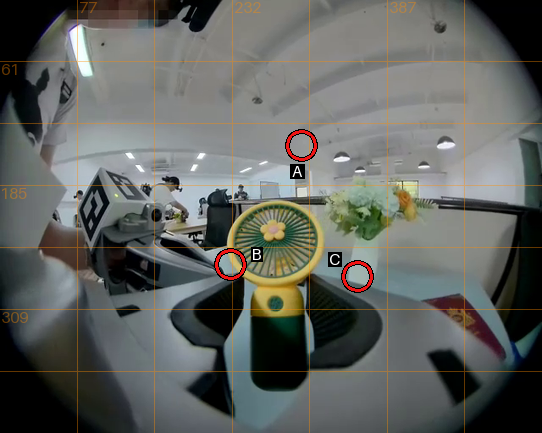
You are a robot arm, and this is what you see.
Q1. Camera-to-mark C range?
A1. Maybe 30 cm.

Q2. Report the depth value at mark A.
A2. That's 440 cm.

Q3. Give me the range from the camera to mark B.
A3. Close to 54 cm.

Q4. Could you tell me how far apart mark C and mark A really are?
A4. Just about 499 cm.

